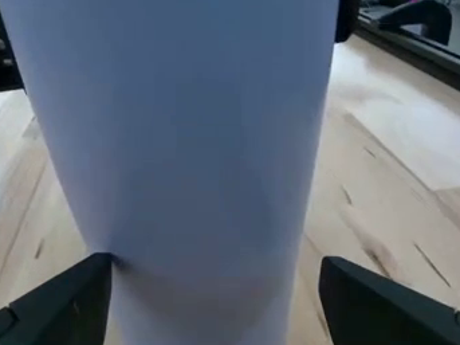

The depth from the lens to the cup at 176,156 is 8.3 cm.
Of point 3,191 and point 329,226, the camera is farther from point 3,191.
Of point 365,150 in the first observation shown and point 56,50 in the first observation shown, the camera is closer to point 56,50 in the first observation shown.
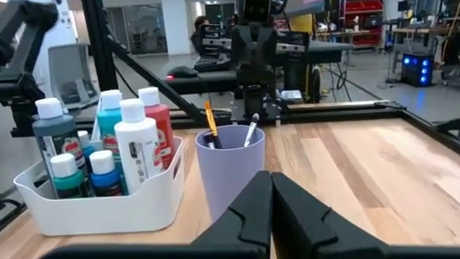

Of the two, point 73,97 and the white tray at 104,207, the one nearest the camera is the white tray at 104,207.
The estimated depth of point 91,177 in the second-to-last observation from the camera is 9.1 cm.
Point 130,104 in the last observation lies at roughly 35.8 cm from the camera.
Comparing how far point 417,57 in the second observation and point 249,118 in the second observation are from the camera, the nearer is point 249,118 in the second observation.
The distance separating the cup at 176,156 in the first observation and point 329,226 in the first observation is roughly 15.9 cm.
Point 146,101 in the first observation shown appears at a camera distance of 7.6 cm.
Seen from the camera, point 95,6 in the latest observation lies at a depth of 69.9 cm.
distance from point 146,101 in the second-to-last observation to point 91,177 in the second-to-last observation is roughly 2.5 cm
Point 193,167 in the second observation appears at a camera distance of 55.8 cm.
